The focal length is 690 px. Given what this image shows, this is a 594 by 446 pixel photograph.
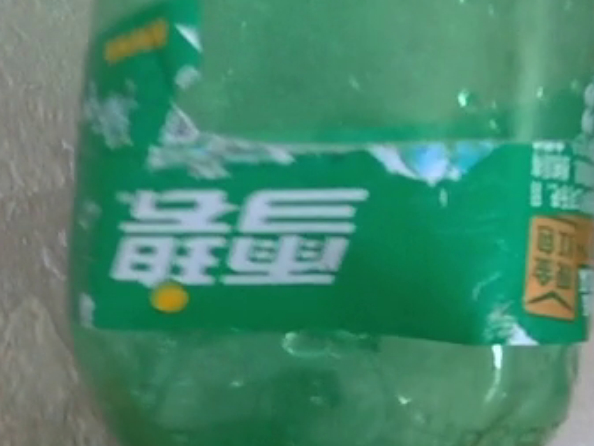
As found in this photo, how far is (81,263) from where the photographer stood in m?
0.07

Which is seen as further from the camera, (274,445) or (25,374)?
(25,374)

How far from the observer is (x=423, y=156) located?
0.06m

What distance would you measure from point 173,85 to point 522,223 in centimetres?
3.5

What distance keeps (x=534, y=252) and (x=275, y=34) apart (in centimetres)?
3.2

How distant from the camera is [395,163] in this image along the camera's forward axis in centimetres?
6.3

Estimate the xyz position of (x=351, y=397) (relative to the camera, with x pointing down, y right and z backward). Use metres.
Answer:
(0.016, 0.005, -0.064)

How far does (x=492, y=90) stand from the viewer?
0.216 feet

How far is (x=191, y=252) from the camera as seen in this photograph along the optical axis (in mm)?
64

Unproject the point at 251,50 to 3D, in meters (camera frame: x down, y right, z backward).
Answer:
(-0.016, -0.004, -0.066)

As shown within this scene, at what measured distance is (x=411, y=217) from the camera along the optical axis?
0.06 meters

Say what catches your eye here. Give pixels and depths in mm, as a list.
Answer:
- green bottle (341, 110): 64 mm

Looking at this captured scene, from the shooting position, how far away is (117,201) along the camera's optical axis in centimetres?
6.6

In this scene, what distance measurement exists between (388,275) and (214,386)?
0.064 feet

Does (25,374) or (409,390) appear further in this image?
(25,374)

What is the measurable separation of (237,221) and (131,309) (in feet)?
0.04

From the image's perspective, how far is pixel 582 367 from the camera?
0.12 m
